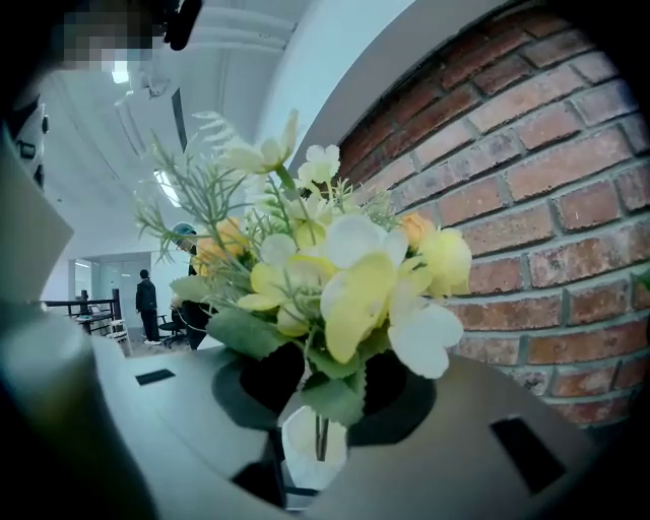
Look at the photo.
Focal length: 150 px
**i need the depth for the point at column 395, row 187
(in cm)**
29.4 cm

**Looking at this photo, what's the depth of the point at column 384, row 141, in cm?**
29.6 cm

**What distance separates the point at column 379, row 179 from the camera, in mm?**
327 mm

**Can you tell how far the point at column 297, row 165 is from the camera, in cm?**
44.6 cm

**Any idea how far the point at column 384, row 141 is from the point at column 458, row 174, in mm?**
191 mm

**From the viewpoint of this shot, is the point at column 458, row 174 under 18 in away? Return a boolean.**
true

